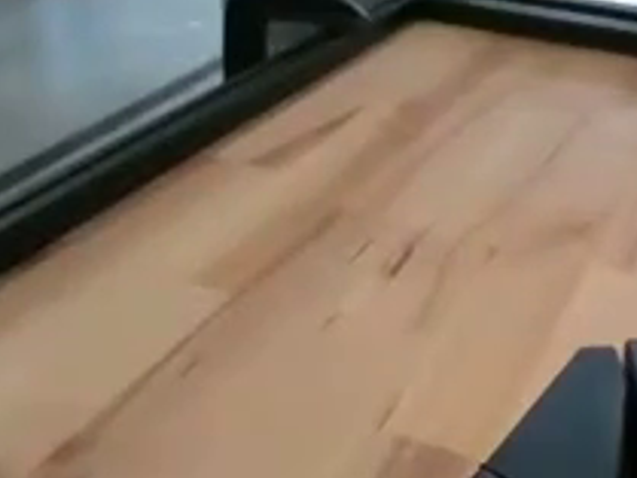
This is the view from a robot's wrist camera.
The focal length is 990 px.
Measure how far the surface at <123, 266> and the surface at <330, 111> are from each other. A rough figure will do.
21 centimeters.
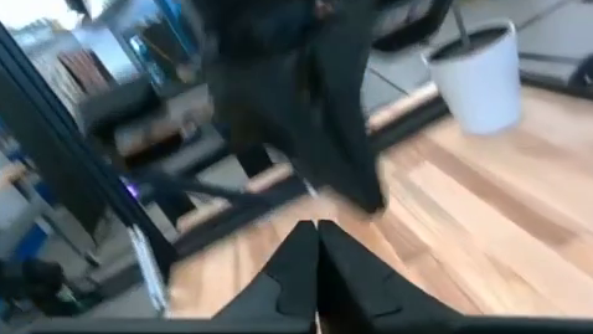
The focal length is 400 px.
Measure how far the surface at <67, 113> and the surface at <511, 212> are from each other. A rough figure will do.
67 centimeters.
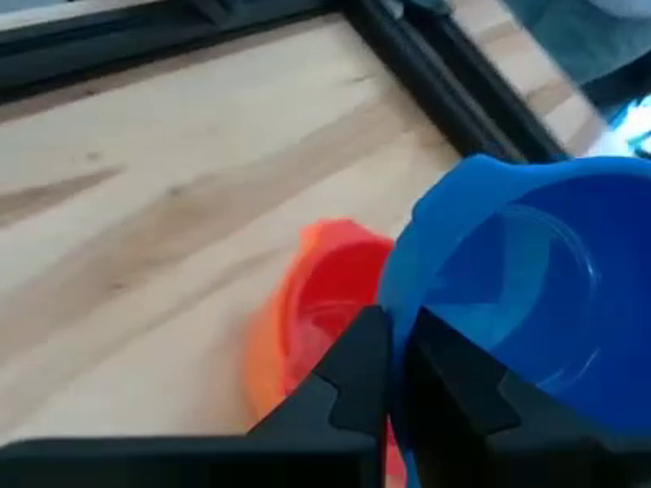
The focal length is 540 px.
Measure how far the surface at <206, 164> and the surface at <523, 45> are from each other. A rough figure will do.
34 centimeters.
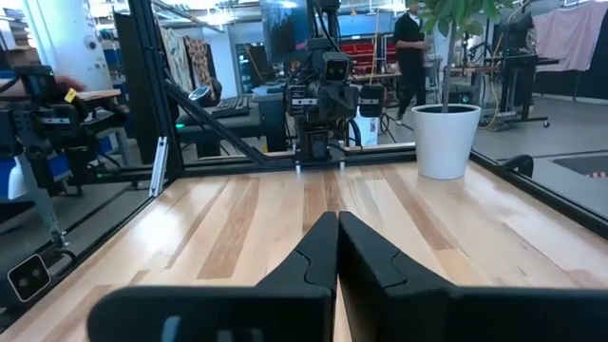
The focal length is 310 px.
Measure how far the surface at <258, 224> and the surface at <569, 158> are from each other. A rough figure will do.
379 centimeters.
